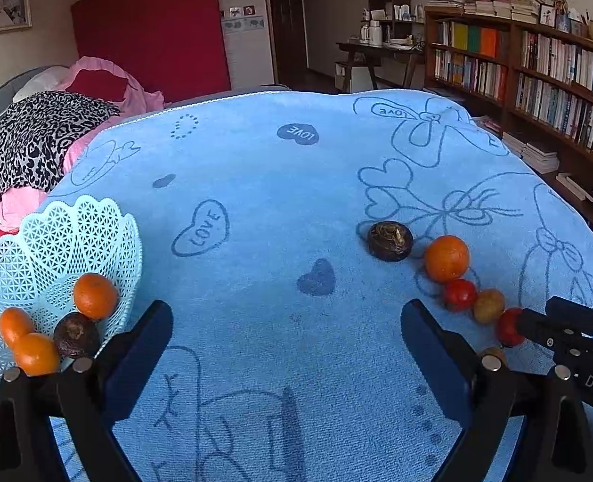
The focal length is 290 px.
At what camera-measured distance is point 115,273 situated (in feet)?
0.74

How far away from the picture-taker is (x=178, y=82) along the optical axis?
9.110ft

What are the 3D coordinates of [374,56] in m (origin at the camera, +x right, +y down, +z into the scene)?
(0.901, -2.036, 2.681)

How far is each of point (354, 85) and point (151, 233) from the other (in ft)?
10.48

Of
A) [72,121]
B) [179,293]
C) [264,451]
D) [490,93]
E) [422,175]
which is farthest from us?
[490,93]

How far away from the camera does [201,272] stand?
24.0 centimetres

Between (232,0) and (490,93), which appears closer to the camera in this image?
(490,93)

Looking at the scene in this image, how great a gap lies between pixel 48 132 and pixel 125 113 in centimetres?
54.2

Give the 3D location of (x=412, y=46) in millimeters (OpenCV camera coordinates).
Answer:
(930, -1485, 1750)

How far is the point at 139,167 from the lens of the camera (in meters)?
0.38

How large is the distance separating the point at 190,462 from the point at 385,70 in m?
3.41

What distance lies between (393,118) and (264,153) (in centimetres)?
24.5

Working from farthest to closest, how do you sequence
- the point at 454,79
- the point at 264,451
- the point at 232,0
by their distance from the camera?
the point at 232,0
the point at 454,79
the point at 264,451

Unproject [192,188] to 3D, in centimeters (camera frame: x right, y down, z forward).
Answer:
(-12.5, -6.2, 33.0)

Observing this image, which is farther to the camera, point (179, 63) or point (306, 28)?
point (306, 28)

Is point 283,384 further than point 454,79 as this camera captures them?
No

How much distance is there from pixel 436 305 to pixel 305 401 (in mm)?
122

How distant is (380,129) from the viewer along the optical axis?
1.400 feet

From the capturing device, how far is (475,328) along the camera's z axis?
18.4 centimetres

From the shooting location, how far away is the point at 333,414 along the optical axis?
15.2 centimetres

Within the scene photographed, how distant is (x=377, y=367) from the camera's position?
0.571 ft

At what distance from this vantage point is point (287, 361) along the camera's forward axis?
0.597 ft

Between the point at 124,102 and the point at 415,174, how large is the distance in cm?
173.6
